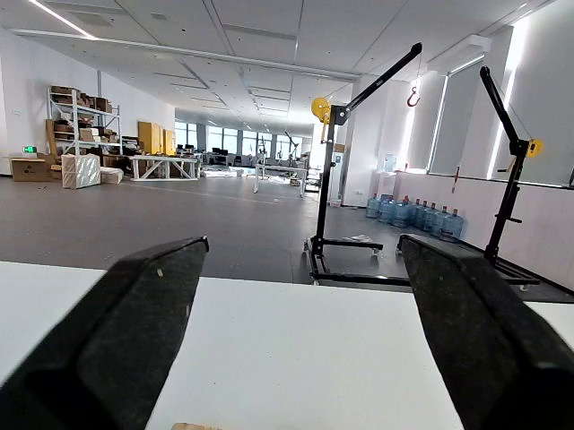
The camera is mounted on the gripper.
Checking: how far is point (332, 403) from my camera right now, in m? 0.23 meters
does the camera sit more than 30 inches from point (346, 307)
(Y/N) N
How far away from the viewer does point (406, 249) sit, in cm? 10 centimeters
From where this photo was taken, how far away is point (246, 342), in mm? 292 millimeters
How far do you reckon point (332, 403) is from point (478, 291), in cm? 22 centimeters
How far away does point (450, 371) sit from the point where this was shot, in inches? 3 inches
